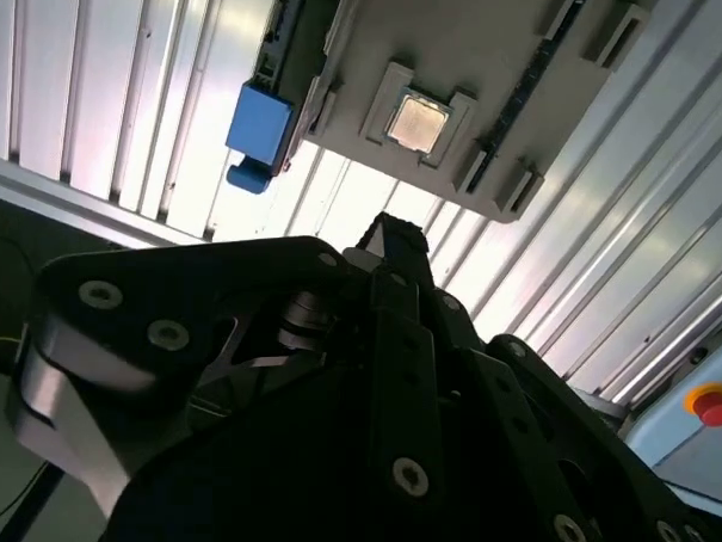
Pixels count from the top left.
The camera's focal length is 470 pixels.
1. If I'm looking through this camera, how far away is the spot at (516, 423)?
approximately 8.8cm
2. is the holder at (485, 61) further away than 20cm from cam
yes
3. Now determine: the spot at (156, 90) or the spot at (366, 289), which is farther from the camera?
the spot at (156, 90)
